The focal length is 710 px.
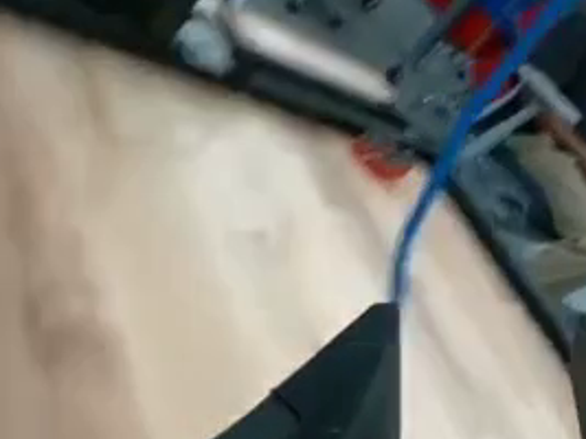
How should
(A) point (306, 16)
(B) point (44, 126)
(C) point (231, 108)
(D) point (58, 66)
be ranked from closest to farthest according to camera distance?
(B) point (44, 126) → (D) point (58, 66) → (C) point (231, 108) → (A) point (306, 16)

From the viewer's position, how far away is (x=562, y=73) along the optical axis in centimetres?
222.6

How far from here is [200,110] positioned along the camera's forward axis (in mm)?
577

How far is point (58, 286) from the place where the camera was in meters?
0.365

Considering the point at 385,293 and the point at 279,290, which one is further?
the point at 385,293

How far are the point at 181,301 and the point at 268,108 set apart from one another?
28.9cm

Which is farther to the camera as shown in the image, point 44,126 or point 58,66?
point 58,66

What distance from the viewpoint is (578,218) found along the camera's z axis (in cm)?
195.2

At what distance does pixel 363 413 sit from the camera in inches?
2.79

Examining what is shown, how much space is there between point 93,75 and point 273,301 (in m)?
0.206

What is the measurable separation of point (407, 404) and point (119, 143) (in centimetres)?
24.9

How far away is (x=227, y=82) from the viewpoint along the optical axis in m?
0.616

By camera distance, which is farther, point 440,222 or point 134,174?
point 440,222

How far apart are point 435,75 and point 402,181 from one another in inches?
121.16

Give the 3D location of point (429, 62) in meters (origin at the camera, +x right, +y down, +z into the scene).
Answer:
(0.720, -0.828, 3.678)

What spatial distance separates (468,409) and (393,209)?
22.3cm

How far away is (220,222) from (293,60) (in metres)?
0.299

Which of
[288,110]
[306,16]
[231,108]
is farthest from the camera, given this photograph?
[306,16]

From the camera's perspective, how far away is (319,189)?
60.0 cm

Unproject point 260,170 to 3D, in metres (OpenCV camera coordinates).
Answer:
(-0.023, -0.038, 0.563)

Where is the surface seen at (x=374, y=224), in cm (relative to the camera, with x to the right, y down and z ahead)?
(7.2, 0.5, 61.6)

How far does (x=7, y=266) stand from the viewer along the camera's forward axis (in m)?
0.357

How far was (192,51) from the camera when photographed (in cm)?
59.0
